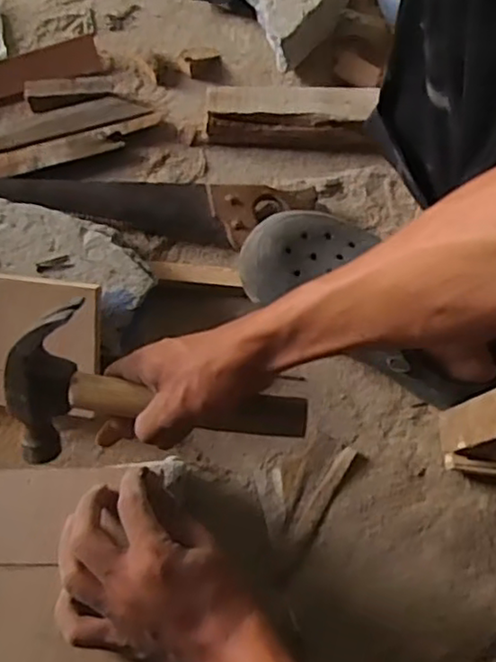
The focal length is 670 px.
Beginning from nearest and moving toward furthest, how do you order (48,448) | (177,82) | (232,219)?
(48,448)
(232,219)
(177,82)

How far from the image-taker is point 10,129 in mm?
720

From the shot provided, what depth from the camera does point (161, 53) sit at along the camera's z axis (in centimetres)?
78.0

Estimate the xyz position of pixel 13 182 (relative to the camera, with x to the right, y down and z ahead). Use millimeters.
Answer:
(-245, -156, 682)

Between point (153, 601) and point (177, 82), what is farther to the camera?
point (177, 82)

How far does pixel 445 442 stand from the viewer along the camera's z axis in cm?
64.3

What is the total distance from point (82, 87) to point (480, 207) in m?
0.543

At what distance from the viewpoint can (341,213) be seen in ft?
2.388

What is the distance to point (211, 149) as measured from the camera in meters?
0.745

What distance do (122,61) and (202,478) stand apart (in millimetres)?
494

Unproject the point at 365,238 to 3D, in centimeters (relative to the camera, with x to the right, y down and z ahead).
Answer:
(11.3, -8.9, 64.6)

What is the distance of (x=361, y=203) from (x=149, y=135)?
0.248 m

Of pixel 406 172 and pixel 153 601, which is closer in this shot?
pixel 153 601

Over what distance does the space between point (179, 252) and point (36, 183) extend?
0.164 meters

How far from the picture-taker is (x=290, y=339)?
40.7cm

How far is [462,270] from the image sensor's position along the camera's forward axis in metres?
0.328

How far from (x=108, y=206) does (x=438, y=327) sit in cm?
43.1

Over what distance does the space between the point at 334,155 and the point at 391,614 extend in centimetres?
47.2

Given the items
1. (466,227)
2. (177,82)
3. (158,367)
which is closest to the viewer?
(466,227)

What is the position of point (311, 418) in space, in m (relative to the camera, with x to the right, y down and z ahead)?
(0.063, 0.087, 0.671)

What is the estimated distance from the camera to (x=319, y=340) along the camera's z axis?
0.400 meters

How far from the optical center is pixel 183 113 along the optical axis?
2.482ft

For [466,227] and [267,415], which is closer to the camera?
[466,227]
